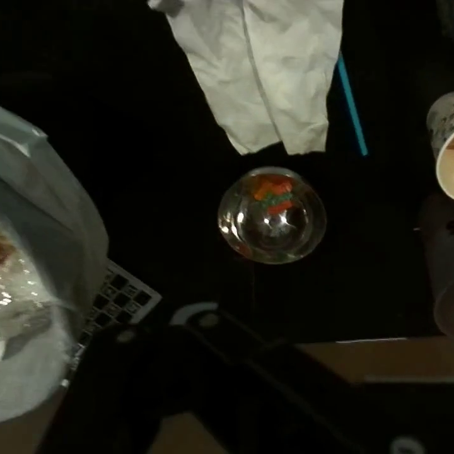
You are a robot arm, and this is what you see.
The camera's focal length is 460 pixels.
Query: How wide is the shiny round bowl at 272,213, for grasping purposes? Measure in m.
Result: 0.119 meters
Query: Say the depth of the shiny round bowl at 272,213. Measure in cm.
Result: 55.5 centimeters
